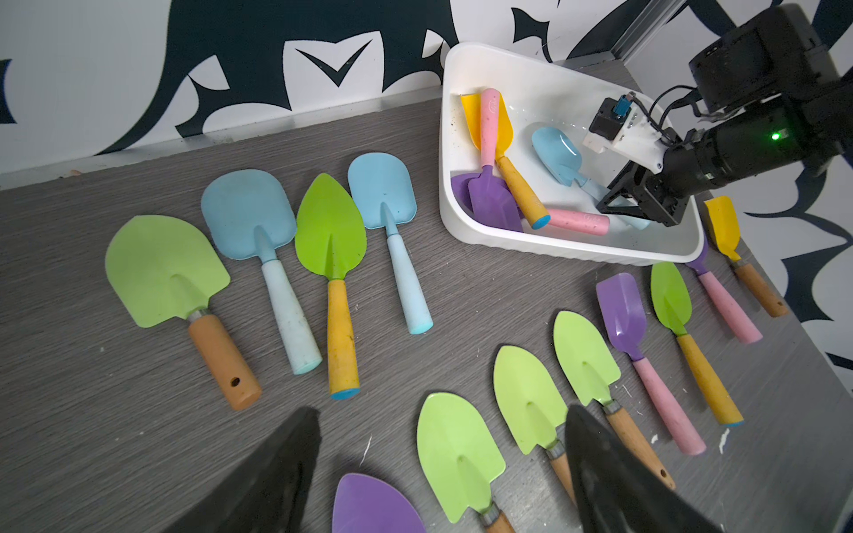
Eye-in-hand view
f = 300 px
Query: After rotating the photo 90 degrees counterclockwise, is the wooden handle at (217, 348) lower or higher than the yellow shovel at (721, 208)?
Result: lower
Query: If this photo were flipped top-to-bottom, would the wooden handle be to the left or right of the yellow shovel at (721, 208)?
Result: left
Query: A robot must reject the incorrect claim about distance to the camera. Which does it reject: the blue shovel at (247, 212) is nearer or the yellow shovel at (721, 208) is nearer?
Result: the yellow shovel is nearer
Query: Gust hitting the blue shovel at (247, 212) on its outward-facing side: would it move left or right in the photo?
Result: right
